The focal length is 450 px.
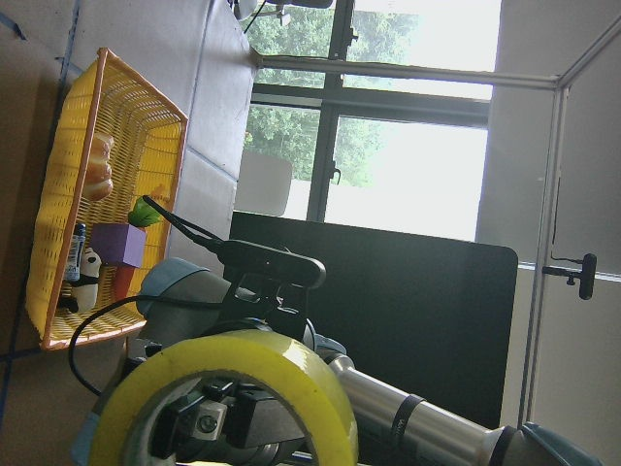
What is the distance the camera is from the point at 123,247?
69.8 centimetres

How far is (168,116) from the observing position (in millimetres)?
821

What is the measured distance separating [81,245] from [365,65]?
39.04 inches

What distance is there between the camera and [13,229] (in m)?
0.57

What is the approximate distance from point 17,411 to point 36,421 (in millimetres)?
48

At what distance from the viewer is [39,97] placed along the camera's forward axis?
581 millimetres

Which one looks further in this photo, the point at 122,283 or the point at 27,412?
the point at 122,283

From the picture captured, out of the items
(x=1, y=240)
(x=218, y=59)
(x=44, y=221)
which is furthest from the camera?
(x=218, y=59)

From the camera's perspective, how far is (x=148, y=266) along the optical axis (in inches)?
32.67

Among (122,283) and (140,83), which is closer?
(140,83)

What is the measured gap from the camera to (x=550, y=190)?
124.8 cm

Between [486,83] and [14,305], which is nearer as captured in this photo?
[14,305]

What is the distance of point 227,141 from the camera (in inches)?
50.62

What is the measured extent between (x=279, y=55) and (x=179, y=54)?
500mm

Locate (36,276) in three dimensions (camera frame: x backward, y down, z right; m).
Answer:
(-0.580, 0.052, -0.354)

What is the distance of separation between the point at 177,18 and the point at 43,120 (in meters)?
0.43

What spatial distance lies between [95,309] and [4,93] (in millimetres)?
360

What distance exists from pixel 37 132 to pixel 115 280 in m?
0.29

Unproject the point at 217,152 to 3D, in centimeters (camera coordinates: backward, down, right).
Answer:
(-122.1, -22.4, -25.2)

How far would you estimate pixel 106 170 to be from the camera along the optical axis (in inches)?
25.55

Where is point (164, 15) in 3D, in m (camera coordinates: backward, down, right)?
(-0.857, -0.420, -0.279)

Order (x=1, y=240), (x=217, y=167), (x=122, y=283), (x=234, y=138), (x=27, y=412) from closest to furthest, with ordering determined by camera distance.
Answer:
(x=1, y=240)
(x=27, y=412)
(x=122, y=283)
(x=217, y=167)
(x=234, y=138)

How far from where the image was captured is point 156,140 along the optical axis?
842 millimetres
